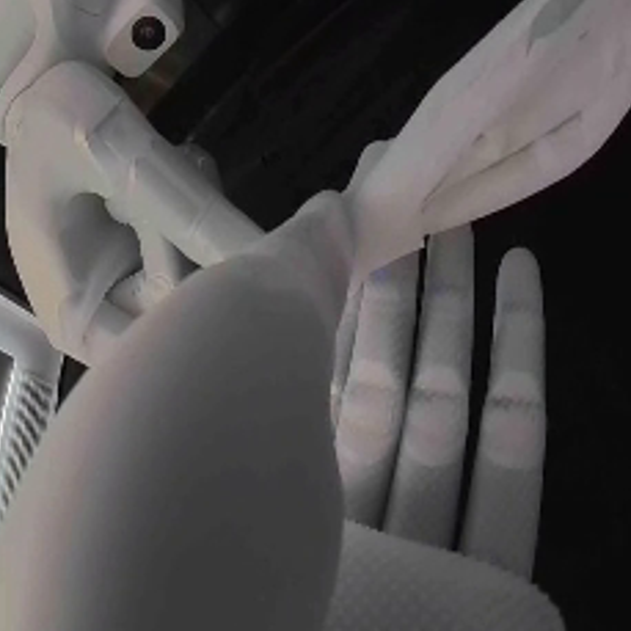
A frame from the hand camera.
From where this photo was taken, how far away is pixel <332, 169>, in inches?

33.0

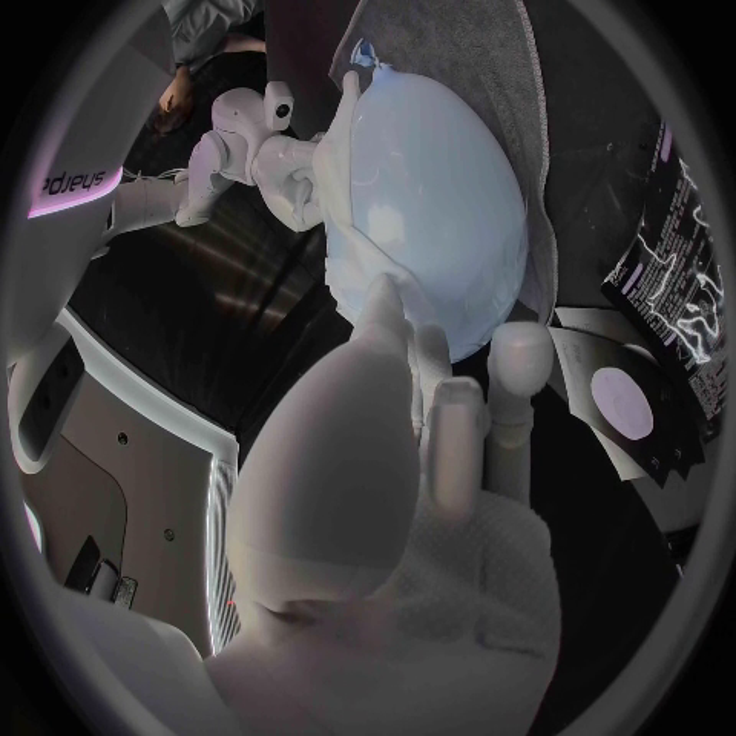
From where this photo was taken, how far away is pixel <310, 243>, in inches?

43.6

